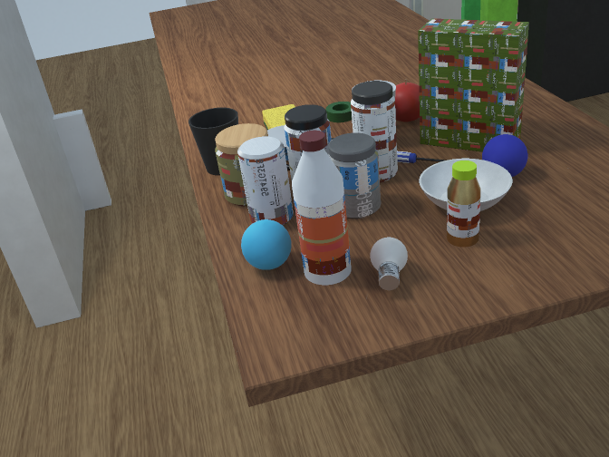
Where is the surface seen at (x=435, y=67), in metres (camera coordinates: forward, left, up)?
(1.049, -0.209, 0.257)

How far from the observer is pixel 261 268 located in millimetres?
864

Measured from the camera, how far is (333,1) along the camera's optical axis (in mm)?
1984

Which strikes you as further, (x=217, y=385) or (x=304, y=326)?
(x=217, y=385)

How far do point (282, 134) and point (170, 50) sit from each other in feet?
2.474

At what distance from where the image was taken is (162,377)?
2.051 metres

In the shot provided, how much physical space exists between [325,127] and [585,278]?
410 millimetres

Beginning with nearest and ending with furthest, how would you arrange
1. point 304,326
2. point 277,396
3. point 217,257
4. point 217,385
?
point 277,396 < point 304,326 < point 217,257 < point 217,385

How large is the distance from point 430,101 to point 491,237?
0.300 metres

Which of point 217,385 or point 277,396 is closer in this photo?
point 277,396

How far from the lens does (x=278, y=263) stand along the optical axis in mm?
857

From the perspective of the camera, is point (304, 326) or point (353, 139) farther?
point (353, 139)

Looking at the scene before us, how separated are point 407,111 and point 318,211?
0.474 meters

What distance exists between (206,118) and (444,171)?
1.378ft

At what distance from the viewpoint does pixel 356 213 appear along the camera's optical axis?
95.1cm

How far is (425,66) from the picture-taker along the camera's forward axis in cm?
105.6

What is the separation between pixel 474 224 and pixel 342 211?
18.8 centimetres

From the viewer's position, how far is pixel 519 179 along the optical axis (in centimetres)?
100.2

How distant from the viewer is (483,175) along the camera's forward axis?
0.986 metres

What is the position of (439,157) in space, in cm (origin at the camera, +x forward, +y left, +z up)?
(109.1, -22.5, 11.8)

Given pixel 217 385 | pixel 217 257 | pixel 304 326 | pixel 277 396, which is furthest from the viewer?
pixel 217 385

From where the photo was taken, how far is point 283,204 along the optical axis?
3.114ft

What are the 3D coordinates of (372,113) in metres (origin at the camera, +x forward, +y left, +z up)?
(0.972, -0.100, 0.170)
